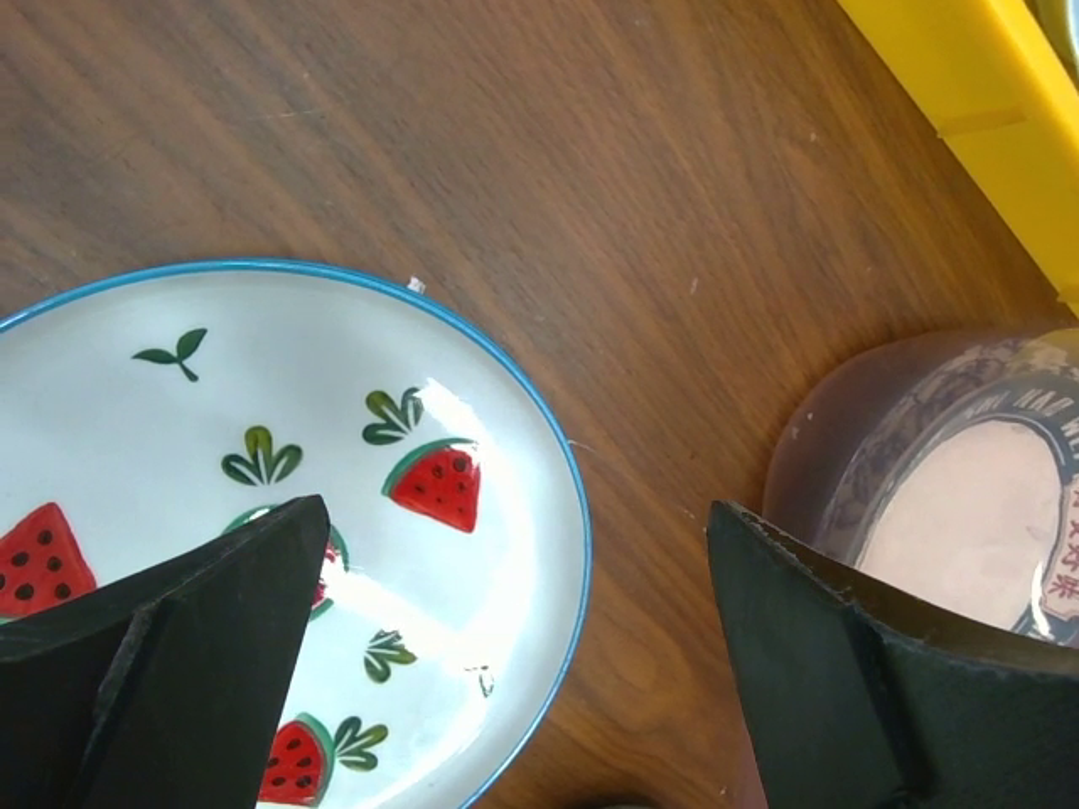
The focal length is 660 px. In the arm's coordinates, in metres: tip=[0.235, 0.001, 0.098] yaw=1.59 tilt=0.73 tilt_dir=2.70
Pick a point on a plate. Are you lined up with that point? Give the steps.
Plate: at (186, 396)
Where the gripper would land if lowered straight down: (440, 444)
Gap right in the picture ≈ -0.071 m
Gap up in the picture ≈ 0.020 m
Picture right, in the arm's axes = (cos(yaw), sin(yaw)) = (cos(1.59), sin(1.59)) = (-0.019, 1.000)
Picture up, in the arm's axes = (-sin(yaw), cos(yaw)) = (-1.000, -0.019)
Move = gap right · picture right + gap up · picture up = -0.071 · (-0.019, 1.000) + 0.020 · (-1.000, -0.019) = (-0.019, -0.071) m
Goal = tip + move = (0.235, 0.001) + (-0.019, -0.071) = (0.216, -0.070) m
Distance to move = √((-0.019)² + (-0.071)²) = 0.073 m
Lined up (within 0.02 m)? 0.073 ≥ 0.02, so no
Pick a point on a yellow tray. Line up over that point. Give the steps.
Yellow tray: at (975, 63)
Where the gripper would land if lowered straight down: (440, 444)
Gap right in the picture ≈ 0.186 m
Gap up in the picture ≈ 0.128 m
Picture right, in the arm's axes = (cos(yaw), sin(yaw)) = (cos(1.59), sin(1.59)) = (-0.019, 1.000)
Picture up, in the arm's axes = (-sin(yaw), cos(yaw)) = (-1.000, -0.019)
Move = gap right · picture right + gap up · picture up = 0.186 · (-0.019, 1.000) + 0.128 · (-1.000, -0.019) = (-0.132, 0.184) m
Goal = tip + move = (0.235, 0.001) + (-0.132, 0.184) = (0.103, 0.185) m
Distance to move = √((-0.132)² + 0.184²) = 0.226 m
Lined up before the move (within 0.02 m)? 0.226 ≥ 0.02, so no
